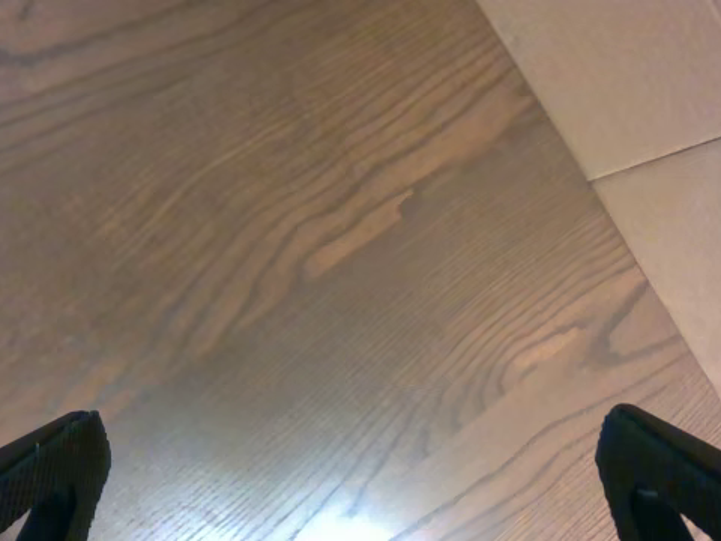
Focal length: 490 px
What's the distance from my viewpoint to pixel 499,104 in centimetres? Round it.
46cm.
Pixel 712,466 is how far from the camera in centimetres? Round it.
7cm.
Pixel 131,335 nearer to the lens than pixel 567,54? (yes/no)
Yes.
Find the depth of pixel 380,486. Measure in centimetres. Round it.
41cm.
Compute the depth of pixel 224,460 in camera coordinates. Measure in centimetres. Round it.
38cm.
Can you tell how far pixel 299,116 is from the camera in centimetres? Round it.
41cm.
